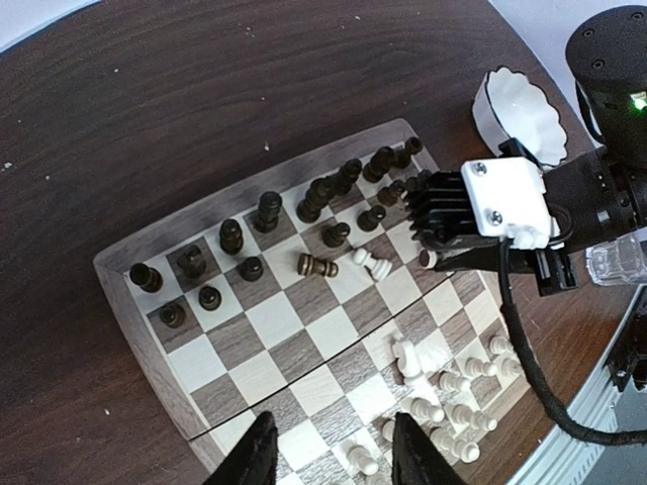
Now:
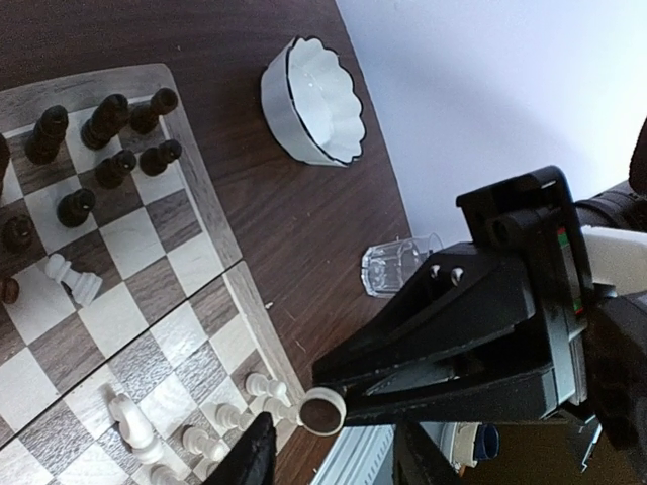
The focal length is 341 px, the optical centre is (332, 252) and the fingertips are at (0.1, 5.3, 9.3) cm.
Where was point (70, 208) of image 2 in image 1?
[368, 218]
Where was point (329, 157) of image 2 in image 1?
[541, 163]
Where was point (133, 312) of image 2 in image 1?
[412, 285]
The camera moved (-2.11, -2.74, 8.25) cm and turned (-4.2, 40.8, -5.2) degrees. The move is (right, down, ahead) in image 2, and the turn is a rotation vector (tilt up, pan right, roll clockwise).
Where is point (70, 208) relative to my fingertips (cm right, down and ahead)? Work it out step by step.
Match in image 1: (368, 218)
Lens distortion: too large to triangulate
Depth ≈ 11.8 cm
Right of the camera ≈ -11.5 cm
Down from the camera ≈ -1.9 cm
From the fingertips = (right, down, depth) - fingertips = (-11.5, -1.9, 11.8) - (0.1, 5.3, 9.3) = (-11.6, -7.2, 2.5) cm
Between the fingers? no
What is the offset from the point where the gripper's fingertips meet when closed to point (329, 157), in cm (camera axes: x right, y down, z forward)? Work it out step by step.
Match in image 1: (541, 163)
Lens distortion: too large to triangulate
Depth ≈ 29.9 cm
Right of the camera ≈ -0.3 cm
Down from the camera ≈ -8.6 cm
From the fingertips = (right, down, depth) - fingertips = (-0.3, -8.6, 29.9) - (0.1, 5.3, 9.3) = (-0.4, -13.9, 20.6) cm
Between the fingers? no
